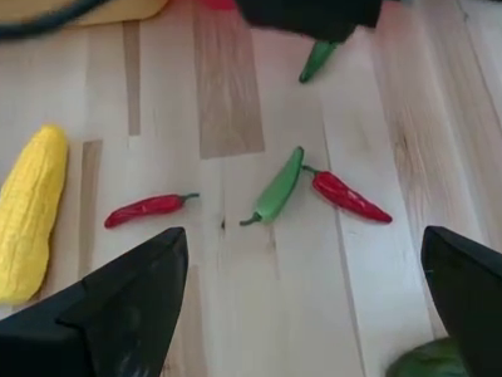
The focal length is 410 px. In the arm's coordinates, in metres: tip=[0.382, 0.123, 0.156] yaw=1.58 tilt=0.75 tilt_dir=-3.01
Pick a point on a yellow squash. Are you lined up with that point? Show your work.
Yellow squash: at (20, 211)
Where the gripper would land if lowered straight down: (312, 301)
Offset right in the picture: about -0.179 m
Offset up in the picture: about 0.050 m
Picture right, in the arm's axes = (cos(yaw), sin(yaw)) = (cos(1.58), sin(1.58)) = (-0.009, 1.000)
Picture up, in the arm's axes = (-sin(yaw), cos(yaw)) = (-1.000, -0.009)
Move = offset right * picture right + offset up * picture up = -0.179 * (-0.009, 1.000) + 0.050 * (-1.000, -0.009) = (-0.048, -0.179) m
Goal = tip + move = (0.382, 0.123) + (-0.048, -0.179) = (0.334, -0.056) m
Distance to move = sqrt((-0.048)^2 + (-0.179)^2) = 0.185 m
Lined up (within 0.02 m)? 0.185 >= 0.02, so no
